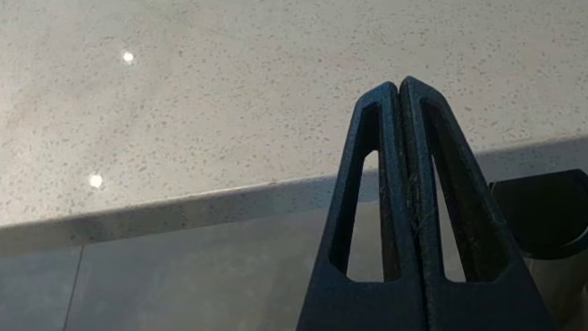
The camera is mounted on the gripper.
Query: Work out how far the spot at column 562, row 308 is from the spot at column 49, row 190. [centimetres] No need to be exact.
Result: Somewhere around 91 cm.
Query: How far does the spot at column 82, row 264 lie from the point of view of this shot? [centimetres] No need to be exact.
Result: About 137 cm.
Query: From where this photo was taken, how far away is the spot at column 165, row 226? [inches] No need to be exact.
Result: 16 in from the camera.
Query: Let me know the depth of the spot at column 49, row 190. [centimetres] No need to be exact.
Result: Approximately 42 cm.
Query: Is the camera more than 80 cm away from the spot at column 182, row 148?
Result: No
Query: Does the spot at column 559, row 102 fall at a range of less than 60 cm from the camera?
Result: Yes
